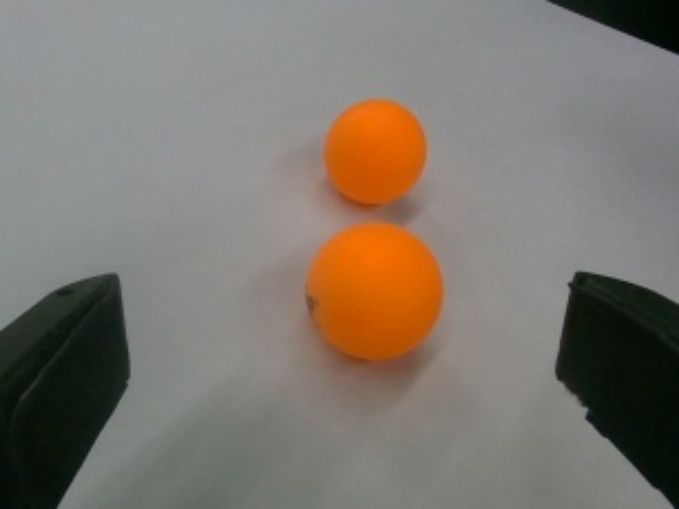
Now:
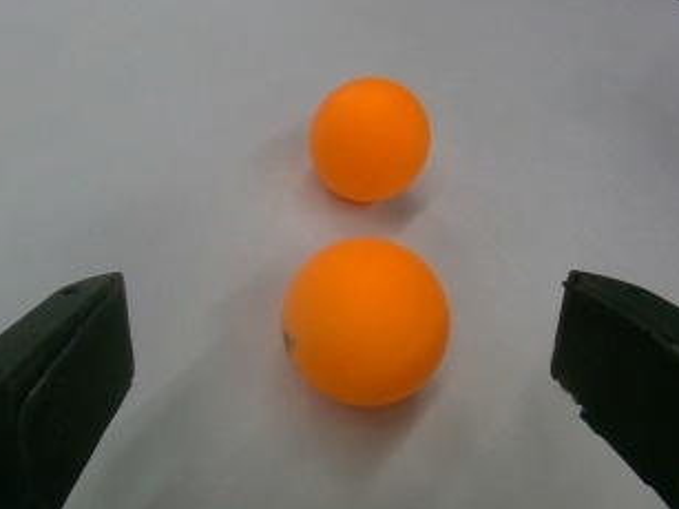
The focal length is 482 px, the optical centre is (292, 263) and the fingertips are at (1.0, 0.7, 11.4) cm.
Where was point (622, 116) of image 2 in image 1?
[595, 140]
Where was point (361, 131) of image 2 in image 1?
[369, 142]
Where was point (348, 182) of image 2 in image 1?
[357, 187]
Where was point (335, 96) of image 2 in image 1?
[345, 114]
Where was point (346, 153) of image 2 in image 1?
[356, 161]
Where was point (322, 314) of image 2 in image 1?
[341, 278]
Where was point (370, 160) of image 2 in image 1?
[377, 166]
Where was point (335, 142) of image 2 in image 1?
[346, 153]
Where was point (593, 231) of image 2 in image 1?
[570, 234]
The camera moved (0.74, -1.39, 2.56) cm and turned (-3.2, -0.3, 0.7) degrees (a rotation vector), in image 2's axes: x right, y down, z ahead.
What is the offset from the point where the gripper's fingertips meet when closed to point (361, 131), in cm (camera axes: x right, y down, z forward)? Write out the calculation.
Match in image 1: (369, 142)
Lens distortion: small
Without the rotation = (369, 142) rotated by (3.2, 0.3, -0.7) degrees = (371, 112)
Shift in y = 112 − 131 = -19 px
Pixels from centre = 112 − 263 = -151 px
Depth = (focal length × move down − pixels from centre × move ahead) ÷ shift = (482 × (-1.39) − (-151) × 2.56) ÷ (-19) = (-669.98 − (-386.56)) ÷ (-19) = -283.42 ÷ (-19) = 14.9 cm
Right of the camera = (x − centre x) × depth ÷ focal length = (361 − 292) × 14.9 ÷ 482 = 2.1 cm
Down from the camera = (y − centre y) × depth ÷ focal length = (131 − 263) × 14.9 ÷ 482 = -4.1 cm
From the fingertips = (right, down, depth) − fingertips = (2.1, -4.1, 14.9) − (1.0, 0.7, 11.4) = (1.1, -4.8, 3.5) cm
Would closing now pinch that exact spot? no
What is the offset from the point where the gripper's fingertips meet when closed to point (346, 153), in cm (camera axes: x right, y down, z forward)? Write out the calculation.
Match in image 1: (356, 161)
Lens distortion: small, but there's too little parallax to triangulate reliably
Depth by eye ≈ 14.8 cm
Right of the camera = (x − centre x) × depth ÷ focal length = (346 − 292) × 14.8 ÷ 482 = 1.7 cm
Down from the camera = (y − centre y) × depth ÷ focal length = (153 − 263) × 14.8 ÷ 482 = -3.4 cm
From the fingertips = (right, down, depth) − fingertips = (1.7, -3.4, 14.8) − (1.0, 0.7, 11.4) = (0.7, -4.1, 3.4) cm
Would closing now pinch that exact spot? no
